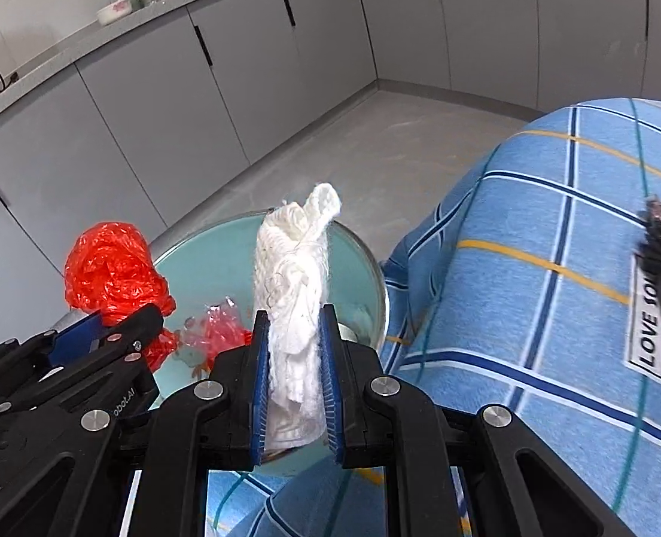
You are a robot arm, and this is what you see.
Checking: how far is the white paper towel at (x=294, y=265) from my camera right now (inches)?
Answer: Around 5 inches
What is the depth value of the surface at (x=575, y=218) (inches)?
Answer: Around 9 inches
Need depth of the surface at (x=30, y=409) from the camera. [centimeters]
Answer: Around 9 centimeters
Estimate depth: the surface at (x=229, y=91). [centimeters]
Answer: Around 113 centimeters
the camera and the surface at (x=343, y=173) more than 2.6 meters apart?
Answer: No
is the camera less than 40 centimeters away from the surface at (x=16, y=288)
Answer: No
